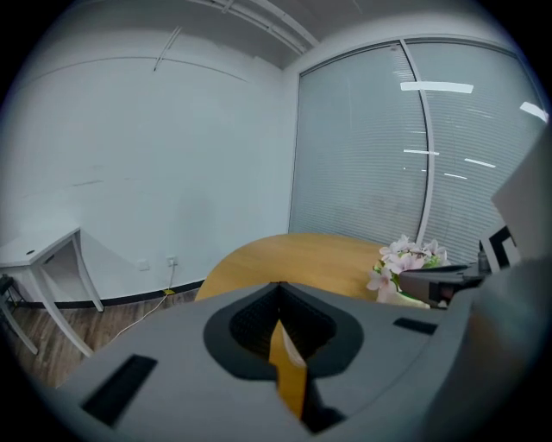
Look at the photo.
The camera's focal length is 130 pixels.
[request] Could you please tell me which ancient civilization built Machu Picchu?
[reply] Machu Picchu was built by the Inca civilization in the fifteenth century.
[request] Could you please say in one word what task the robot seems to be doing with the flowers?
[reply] Reaching
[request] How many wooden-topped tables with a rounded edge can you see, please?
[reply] Just one
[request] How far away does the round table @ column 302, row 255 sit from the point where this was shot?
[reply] roughly 533 millimetres
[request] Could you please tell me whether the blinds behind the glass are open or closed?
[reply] They are closed
